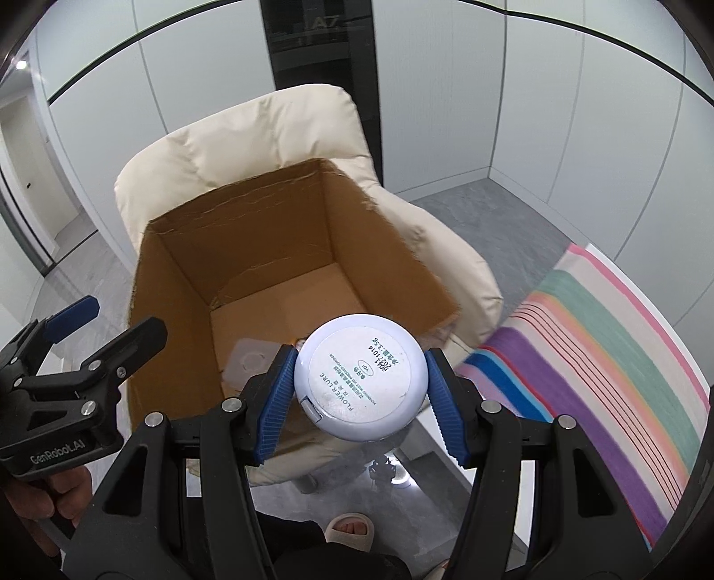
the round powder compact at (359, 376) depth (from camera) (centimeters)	10.2
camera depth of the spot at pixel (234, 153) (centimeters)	44.2
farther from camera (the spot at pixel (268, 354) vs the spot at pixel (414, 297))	spot at pixel (268, 354)
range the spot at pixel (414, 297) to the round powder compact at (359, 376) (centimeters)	16.2
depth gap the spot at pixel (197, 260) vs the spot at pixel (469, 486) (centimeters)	14.4
